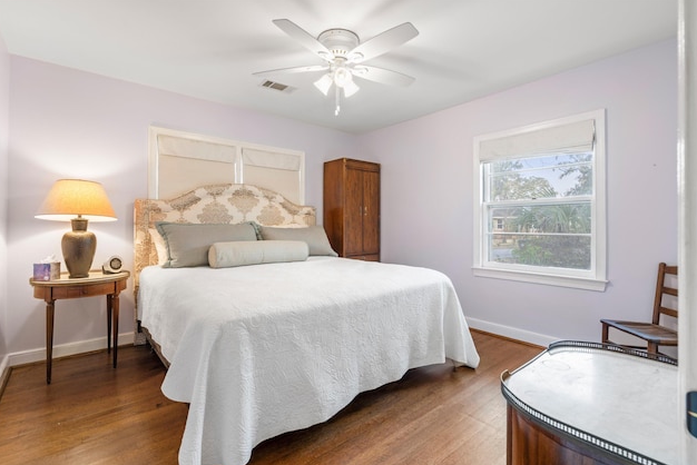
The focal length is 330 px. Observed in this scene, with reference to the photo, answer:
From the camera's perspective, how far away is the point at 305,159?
14.4 ft

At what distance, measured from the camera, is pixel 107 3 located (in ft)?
6.69

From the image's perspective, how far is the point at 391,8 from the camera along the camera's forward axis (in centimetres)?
208

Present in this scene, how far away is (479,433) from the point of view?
6.02 feet

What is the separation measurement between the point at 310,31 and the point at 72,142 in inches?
89.0

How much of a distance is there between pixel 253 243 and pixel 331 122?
2.19 metres

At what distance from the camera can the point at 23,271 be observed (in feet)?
8.86

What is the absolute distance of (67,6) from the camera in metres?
2.06

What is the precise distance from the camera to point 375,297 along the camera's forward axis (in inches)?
80.7

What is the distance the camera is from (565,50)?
2.58 metres

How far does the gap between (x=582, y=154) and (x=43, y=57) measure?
4562mm

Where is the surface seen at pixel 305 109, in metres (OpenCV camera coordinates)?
(-0.50, -1.43, 3.89)

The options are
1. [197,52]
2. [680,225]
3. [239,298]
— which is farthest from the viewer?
[197,52]

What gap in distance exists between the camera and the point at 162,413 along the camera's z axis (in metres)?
2.02

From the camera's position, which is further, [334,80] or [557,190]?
[557,190]

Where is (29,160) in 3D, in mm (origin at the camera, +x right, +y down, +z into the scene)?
(-2590, -583, 2695)

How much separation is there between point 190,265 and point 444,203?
2.74 m

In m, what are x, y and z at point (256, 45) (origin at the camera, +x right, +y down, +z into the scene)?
(-0.69, -1.41, 2.50)

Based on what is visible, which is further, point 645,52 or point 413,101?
point 413,101

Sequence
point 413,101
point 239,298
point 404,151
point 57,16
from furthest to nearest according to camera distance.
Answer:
point 404,151, point 413,101, point 57,16, point 239,298

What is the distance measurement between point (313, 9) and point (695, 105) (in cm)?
225

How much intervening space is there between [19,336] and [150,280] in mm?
1217

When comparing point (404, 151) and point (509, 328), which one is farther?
point (404, 151)
